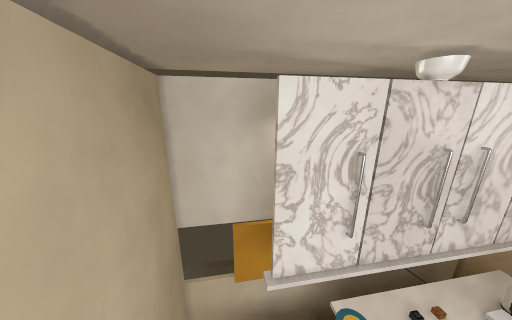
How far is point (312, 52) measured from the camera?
885mm

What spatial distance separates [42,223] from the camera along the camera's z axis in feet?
1.384

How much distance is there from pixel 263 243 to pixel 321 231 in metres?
0.769

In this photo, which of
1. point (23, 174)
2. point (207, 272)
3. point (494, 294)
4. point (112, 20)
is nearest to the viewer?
point (23, 174)

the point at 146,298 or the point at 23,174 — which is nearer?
the point at 23,174

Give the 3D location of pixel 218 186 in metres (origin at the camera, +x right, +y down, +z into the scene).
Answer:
(-0.305, 0.216, 1.498)

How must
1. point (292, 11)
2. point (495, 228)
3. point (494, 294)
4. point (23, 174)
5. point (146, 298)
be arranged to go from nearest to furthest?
point (23, 174) → point (292, 11) → point (146, 298) → point (495, 228) → point (494, 294)

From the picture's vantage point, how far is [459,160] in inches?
40.65

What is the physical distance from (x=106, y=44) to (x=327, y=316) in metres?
3.036

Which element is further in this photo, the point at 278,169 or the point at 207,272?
the point at 207,272

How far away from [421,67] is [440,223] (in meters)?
0.943

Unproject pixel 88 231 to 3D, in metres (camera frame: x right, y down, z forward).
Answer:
(-0.510, 0.218, 0.560)

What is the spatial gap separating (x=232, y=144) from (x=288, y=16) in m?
0.976

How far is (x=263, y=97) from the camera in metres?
1.374

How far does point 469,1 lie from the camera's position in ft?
1.521

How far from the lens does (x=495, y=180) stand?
1.123 metres

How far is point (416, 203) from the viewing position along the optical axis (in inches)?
41.72

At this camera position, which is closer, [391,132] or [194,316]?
[391,132]

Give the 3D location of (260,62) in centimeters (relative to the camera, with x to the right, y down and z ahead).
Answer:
(2.6, -57.1, 107.8)

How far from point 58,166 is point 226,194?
1124 mm

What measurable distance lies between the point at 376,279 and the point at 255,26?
272.0 centimetres

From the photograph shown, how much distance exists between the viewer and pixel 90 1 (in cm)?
46.8

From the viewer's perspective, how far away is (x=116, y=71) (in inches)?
29.46
